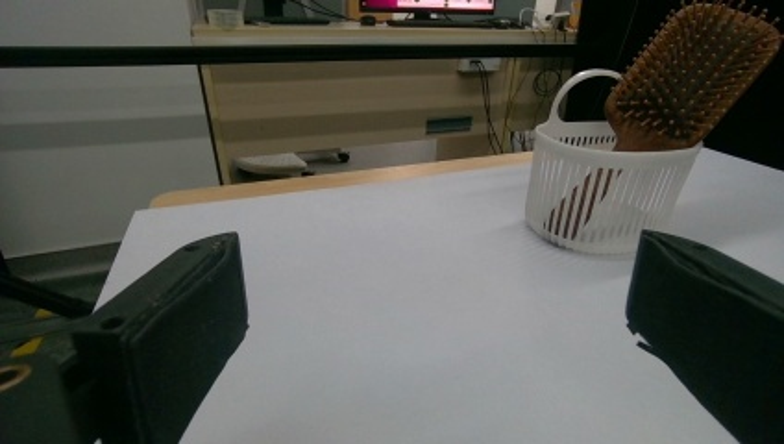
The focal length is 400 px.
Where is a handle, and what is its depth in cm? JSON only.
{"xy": [592, 73], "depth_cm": 36.2}
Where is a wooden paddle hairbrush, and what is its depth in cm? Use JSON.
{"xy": [707, 56], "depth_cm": 31.9}
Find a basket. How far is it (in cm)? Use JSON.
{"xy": [603, 193], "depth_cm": 31.9}
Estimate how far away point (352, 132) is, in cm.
153.6
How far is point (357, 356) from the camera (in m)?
0.242
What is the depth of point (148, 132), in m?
1.238
